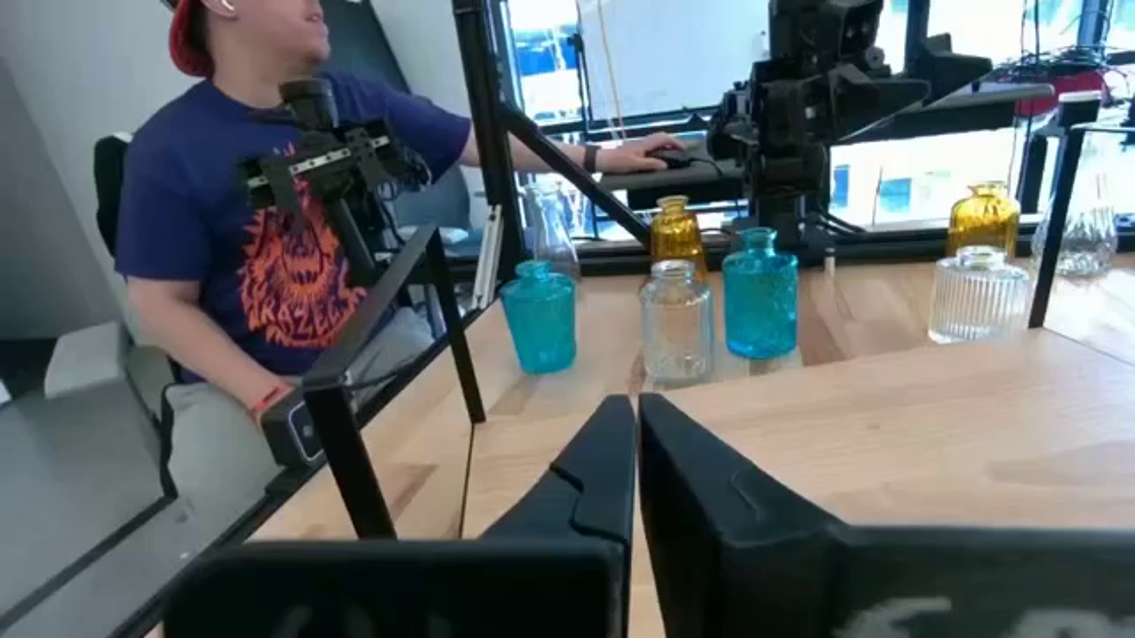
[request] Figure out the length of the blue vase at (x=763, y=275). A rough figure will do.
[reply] At its longest, the blue vase at (x=763, y=275) measures roughly 11 centimeters.
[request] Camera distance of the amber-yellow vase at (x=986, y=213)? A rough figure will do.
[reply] Looking through the camera, the amber-yellow vase at (x=986, y=213) is about 59 centimeters away.
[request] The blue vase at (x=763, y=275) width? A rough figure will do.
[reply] The real width of the blue vase at (x=763, y=275) is roughly 6 centimeters.
